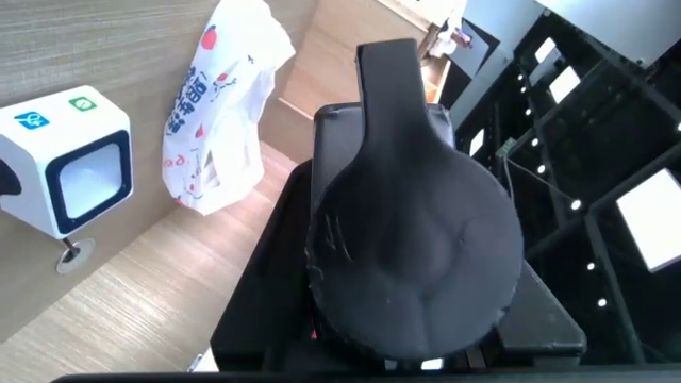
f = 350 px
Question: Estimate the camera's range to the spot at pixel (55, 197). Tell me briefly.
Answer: The depth of the spot at pixel (55, 197) is 11.9 inches.

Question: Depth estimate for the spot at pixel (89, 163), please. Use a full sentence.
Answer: Along the camera's viewing axis, the spot at pixel (89, 163) is 12.5 inches out.

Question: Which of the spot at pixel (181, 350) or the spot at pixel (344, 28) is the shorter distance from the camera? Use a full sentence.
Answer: Of the spot at pixel (181, 350) and the spot at pixel (344, 28), the one in front from the camera's view is the spot at pixel (181, 350).

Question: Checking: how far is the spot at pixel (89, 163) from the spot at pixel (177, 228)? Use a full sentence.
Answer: The distance of the spot at pixel (89, 163) from the spot at pixel (177, 228) is about 14.3 inches.

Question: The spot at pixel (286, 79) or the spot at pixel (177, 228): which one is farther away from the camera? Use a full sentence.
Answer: Seen from the camera, of the spot at pixel (286, 79) and the spot at pixel (177, 228) the further one is the spot at pixel (286, 79).

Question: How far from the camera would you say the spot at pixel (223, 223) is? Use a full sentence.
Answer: The distance from the camera to the spot at pixel (223, 223) comes out to 28.3 inches.

